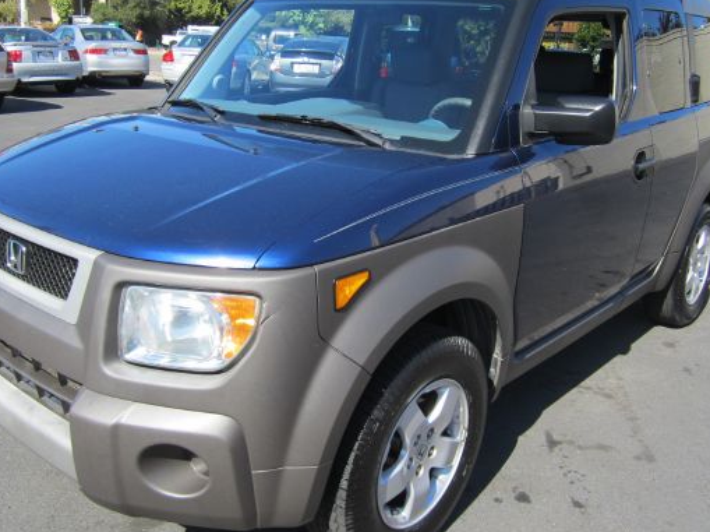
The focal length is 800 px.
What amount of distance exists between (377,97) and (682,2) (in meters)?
2.26

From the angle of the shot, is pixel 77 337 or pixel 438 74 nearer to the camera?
pixel 77 337

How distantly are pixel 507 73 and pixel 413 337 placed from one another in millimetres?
1088

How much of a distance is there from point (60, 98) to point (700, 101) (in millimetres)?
15941

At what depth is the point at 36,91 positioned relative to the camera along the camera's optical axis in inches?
758

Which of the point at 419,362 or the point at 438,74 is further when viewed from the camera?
the point at 438,74

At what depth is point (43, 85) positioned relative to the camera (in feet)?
59.5

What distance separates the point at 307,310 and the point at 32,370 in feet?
3.26

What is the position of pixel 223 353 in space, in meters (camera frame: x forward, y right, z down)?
(2.13, -0.35, 0.24)

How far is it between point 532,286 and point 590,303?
681mm

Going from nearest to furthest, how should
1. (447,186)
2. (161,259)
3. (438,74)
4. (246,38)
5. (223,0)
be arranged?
(161,259)
(447,186)
(438,74)
(246,38)
(223,0)

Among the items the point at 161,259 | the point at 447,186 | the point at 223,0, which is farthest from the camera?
the point at 223,0

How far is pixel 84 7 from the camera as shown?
2681 inches

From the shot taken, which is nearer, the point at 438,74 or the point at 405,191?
the point at 405,191

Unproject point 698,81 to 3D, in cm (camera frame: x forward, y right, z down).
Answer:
(457, 197, -106)

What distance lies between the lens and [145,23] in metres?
59.2

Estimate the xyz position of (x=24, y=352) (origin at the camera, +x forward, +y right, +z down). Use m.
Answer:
(2.42, -1.01, 0.26)

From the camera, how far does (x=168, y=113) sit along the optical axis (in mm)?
3497

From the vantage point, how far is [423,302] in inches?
96.2

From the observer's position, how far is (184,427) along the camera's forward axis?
210 cm

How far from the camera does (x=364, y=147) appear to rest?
2.88m

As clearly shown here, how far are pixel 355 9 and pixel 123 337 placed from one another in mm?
1979

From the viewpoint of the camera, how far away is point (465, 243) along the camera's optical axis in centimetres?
266
